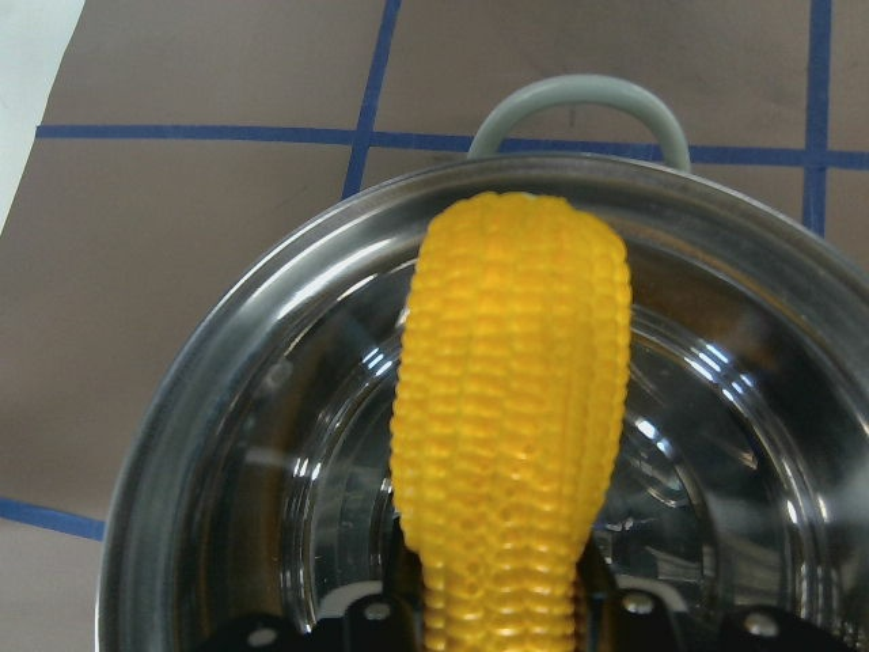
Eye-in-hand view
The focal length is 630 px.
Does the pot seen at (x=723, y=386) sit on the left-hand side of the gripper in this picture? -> No
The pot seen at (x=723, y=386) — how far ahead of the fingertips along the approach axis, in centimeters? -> 5.1 cm
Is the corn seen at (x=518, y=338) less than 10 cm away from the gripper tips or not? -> Yes
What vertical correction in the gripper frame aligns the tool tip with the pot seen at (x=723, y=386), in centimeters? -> Up 3.3 cm
